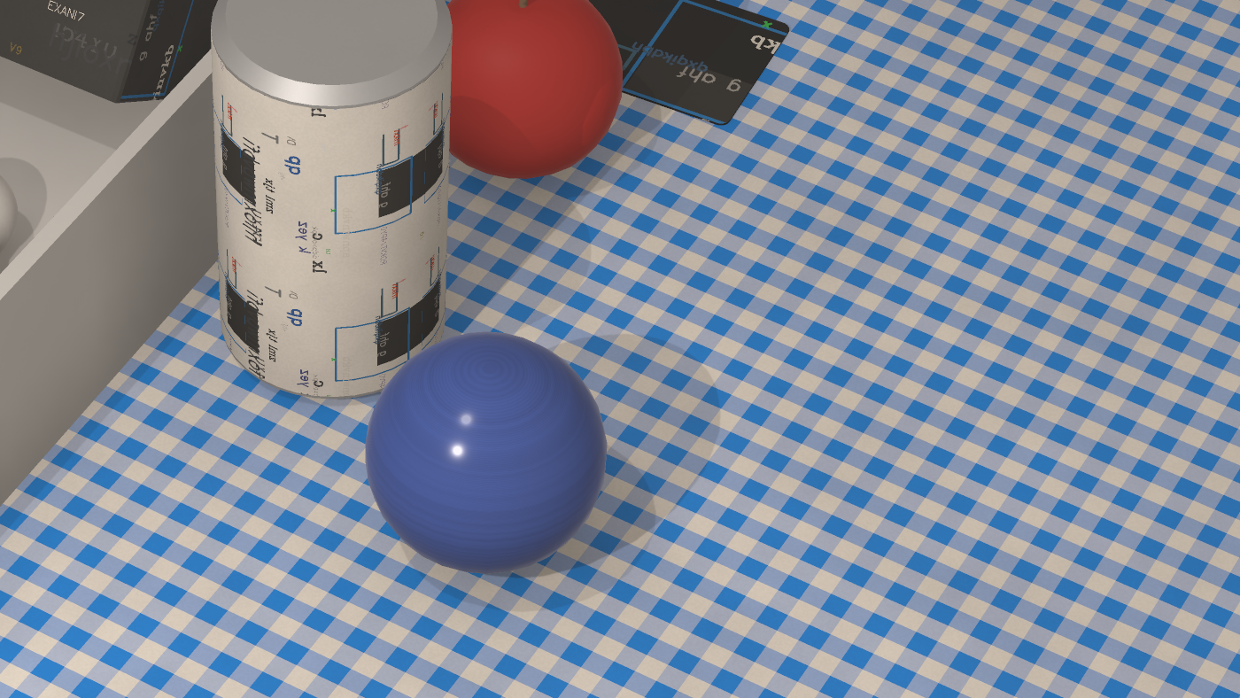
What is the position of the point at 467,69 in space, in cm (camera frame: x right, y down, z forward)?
(-4.6, -8.3, 117.3)

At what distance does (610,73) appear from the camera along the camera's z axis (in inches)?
46.68

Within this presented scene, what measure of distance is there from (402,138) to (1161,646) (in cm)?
25.3

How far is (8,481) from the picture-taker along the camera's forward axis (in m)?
1.105

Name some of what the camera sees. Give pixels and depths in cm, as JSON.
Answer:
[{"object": "can", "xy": [331, 187], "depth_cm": 107.7}, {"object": "card", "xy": [692, 52], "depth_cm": 125.5}]

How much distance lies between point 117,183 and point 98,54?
0.085m

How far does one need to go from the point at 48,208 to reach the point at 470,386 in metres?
0.193

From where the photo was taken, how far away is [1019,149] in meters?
1.232

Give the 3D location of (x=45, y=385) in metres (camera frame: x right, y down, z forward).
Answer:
(-0.161, 0.010, 1.104)

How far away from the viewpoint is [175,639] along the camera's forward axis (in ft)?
3.530

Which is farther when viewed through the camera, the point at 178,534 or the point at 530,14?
the point at 530,14

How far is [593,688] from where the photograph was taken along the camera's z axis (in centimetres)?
107.1

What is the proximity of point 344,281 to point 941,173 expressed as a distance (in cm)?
21.7

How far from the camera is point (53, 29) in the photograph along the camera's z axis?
1.174 metres

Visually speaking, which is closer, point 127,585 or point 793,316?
point 127,585

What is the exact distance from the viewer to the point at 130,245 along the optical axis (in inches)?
44.12

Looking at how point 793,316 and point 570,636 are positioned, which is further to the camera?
point 793,316

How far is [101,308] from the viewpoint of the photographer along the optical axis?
1.119m
